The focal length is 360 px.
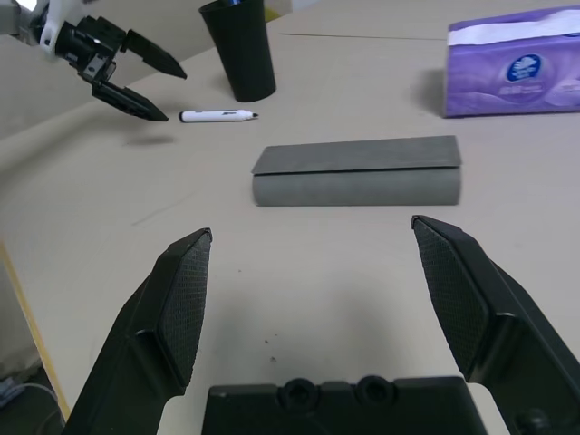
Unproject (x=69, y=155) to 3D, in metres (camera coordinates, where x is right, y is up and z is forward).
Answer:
(-0.281, 0.081, 0.458)

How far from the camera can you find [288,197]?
27.9 centimetres

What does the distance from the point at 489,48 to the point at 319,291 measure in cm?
24.5

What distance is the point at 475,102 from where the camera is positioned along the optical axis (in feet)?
1.05

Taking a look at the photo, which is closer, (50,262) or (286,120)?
(50,262)

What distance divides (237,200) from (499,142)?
229 millimetres

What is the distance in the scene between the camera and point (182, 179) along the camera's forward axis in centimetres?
35.7

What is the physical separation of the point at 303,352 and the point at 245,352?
0.106 ft

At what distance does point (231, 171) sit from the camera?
1.157ft

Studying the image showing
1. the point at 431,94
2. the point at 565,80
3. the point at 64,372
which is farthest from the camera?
the point at 431,94

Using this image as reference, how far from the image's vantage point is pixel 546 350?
0.221ft

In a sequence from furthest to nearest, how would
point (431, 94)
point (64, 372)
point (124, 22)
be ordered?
point (124, 22)
point (431, 94)
point (64, 372)

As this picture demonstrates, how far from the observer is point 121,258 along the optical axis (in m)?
0.28

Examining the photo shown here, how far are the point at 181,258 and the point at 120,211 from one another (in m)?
0.26

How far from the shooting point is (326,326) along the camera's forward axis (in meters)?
0.20

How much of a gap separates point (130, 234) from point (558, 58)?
0.37 m

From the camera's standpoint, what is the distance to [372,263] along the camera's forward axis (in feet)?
0.75

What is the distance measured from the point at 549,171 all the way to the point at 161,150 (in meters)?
0.38

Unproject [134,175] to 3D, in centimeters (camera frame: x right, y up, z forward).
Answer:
(-16.3, 4.6, 38.2)

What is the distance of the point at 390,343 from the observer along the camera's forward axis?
18.6cm

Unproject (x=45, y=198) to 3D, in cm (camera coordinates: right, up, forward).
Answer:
(-25.7, 2.0, 37.6)

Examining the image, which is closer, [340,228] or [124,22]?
[340,228]
